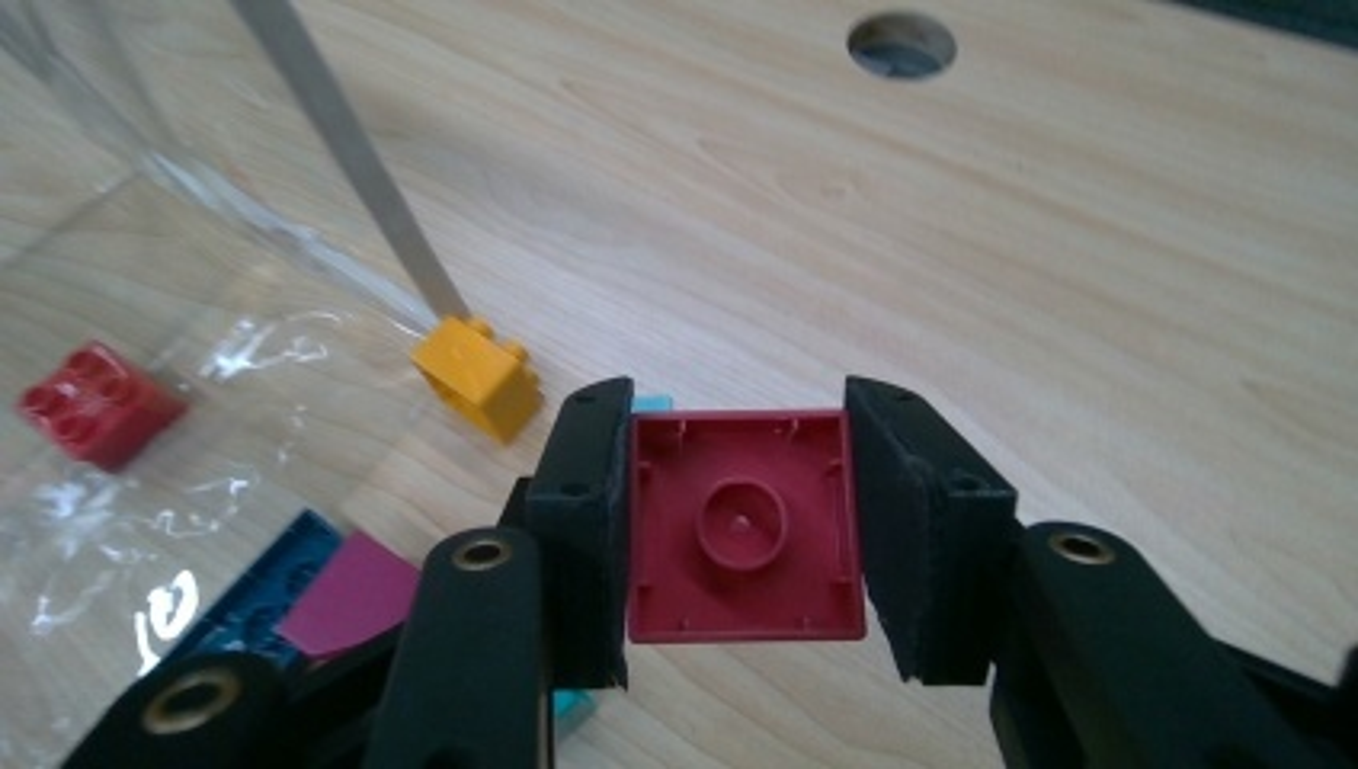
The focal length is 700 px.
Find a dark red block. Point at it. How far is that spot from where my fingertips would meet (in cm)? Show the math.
Where the fingertips would meet: pixel (732, 425), depth ~ 11.2 cm
Dark red block: pixel (747, 571), depth ~ 8.9 cm
Forward = object depth - fingertip depth = 8.9 - 11.2 = -2.3 cm
Right of the fingertips ~ 0.0 cm
Down from the fingertips ~ 1.7 cm
Straight-line distance = sqrt(forward**2 + right**2 + down**2) = sqrt((-2.3)**2 + 0.0**2 + 1.7**2) = 2.9 cm
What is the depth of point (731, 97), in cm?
30.9
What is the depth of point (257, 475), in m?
0.23
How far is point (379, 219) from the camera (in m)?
0.19
